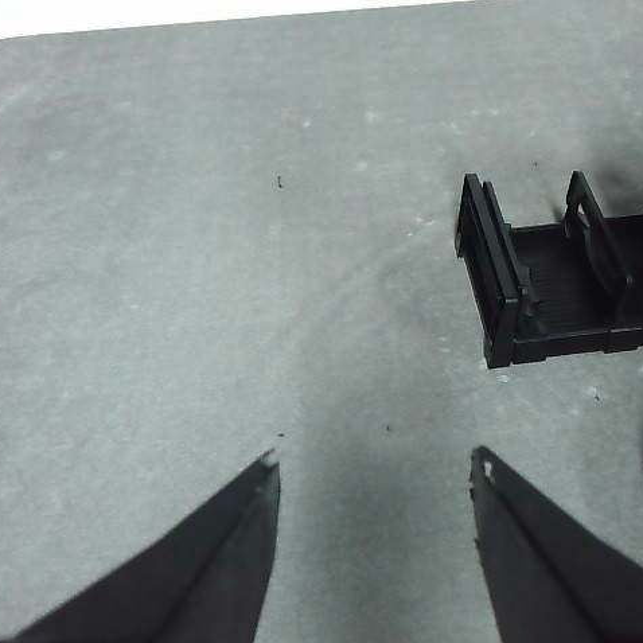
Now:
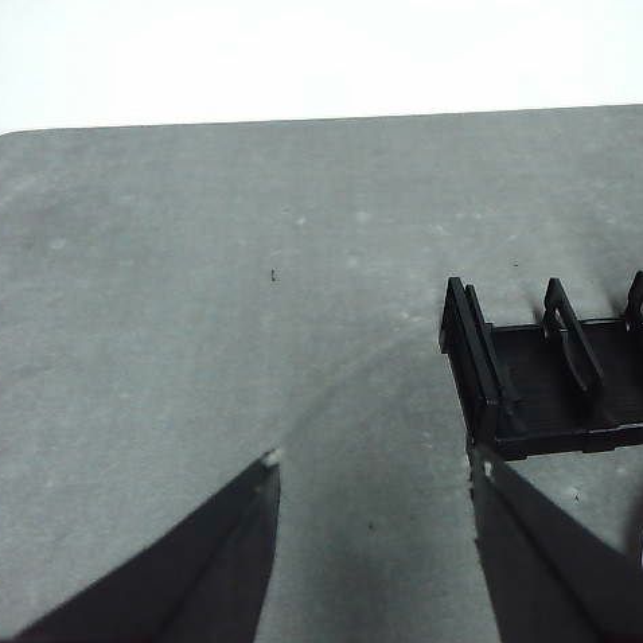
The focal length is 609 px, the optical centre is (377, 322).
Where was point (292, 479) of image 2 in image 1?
[307, 385]
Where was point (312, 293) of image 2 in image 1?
[321, 199]
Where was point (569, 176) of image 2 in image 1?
[593, 66]
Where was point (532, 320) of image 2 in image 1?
[552, 220]
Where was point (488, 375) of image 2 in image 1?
[507, 274]
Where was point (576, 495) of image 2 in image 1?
[596, 395]
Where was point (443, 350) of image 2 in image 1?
[459, 253]
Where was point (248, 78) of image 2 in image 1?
out of view
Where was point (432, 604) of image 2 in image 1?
[451, 501]
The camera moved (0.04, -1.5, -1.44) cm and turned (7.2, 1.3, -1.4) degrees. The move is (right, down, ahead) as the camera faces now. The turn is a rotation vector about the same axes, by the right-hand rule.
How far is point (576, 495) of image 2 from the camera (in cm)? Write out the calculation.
Same point in image 1: (596, 395)
Lens distortion: small
Corrected for the turn = (596, 395) rotated by (-7.2, -1.3, 1.4) degrees = (583, 479)
Disparity in y = 479 - 495 = -16 px
Pixels from centre = 479 - 322 = 157 px
Depth = (focal length * move down - pixels from centre * move ahead) / disparity = (609 * (-1.5) - 157 * (-1.44)) / (-16) = (-913.5 - (-226.08)) / (-16) = -687.42 / (-16) = 43.0 cm
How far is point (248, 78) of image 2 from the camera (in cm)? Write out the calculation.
Same point in image 1: out of view, so can't triangulate
Depth by eye ~ 72.8 cm
